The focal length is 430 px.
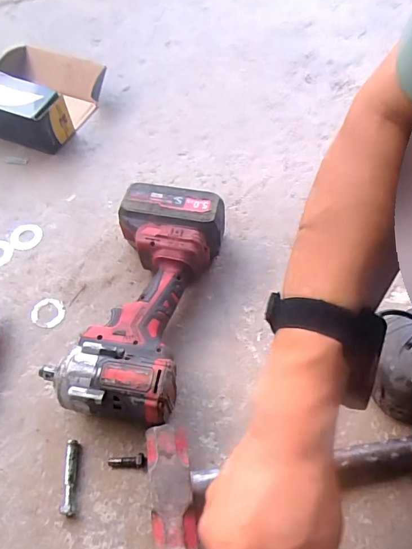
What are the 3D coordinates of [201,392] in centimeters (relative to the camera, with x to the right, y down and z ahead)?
(-0.5, 12.7, 46.1)

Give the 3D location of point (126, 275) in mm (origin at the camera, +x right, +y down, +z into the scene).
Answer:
(-100, 2, 540)

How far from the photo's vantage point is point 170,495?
372 mm

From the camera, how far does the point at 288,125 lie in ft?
2.224

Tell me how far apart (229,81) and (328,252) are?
0.546 m

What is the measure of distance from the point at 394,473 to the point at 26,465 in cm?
35.5

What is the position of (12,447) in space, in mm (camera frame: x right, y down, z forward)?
(-200, 179, 432)

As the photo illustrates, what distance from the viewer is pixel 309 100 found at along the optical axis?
2.314 feet

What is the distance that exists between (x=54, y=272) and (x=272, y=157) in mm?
346

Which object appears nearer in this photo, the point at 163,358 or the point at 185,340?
the point at 163,358

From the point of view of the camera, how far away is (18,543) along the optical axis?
0.387 metres

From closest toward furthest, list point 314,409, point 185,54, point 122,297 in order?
point 314,409 < point 122,297 < point 185,54

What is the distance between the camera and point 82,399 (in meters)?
0.396

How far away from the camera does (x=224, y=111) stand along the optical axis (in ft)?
2.288

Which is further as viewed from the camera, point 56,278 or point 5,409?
point 56,278

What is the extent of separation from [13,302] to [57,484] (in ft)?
0.732

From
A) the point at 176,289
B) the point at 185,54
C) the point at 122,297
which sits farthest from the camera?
the point at 185,54

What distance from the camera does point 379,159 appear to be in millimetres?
276

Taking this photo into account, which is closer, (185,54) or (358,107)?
(358,107)

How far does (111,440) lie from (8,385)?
0.435ft

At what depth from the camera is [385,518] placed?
39.3cm

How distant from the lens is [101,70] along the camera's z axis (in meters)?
0.700

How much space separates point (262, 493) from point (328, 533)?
4.2 centimetres
